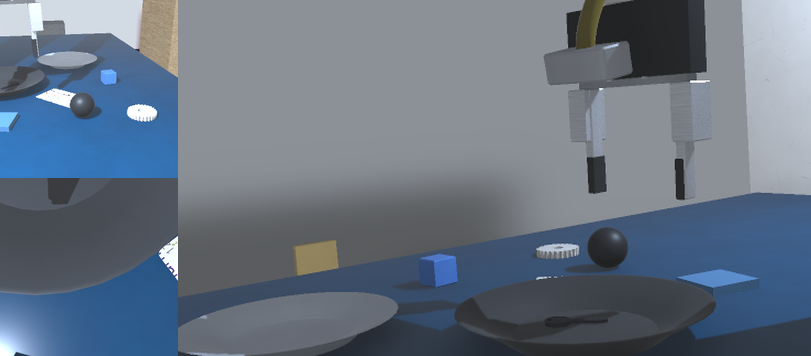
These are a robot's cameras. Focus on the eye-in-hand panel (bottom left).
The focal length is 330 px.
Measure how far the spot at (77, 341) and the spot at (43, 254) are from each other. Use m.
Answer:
0.055
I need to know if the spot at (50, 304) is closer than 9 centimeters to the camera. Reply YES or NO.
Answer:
NO.
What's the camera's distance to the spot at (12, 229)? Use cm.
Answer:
16.2
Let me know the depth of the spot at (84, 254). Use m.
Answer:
0.159
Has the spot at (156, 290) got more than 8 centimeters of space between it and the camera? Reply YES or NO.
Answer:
YES.
